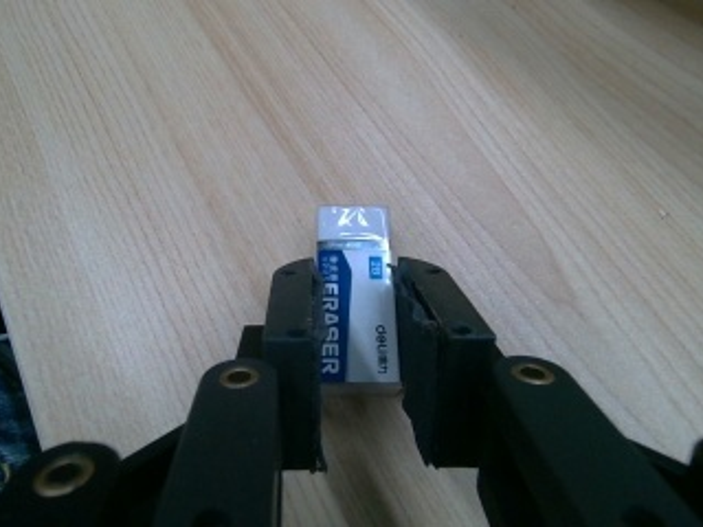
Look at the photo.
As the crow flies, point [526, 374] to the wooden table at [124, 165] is 116 mm.
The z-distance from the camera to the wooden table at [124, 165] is 130 mm.
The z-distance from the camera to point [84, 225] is 121 mm.
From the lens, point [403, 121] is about 141 mm away.
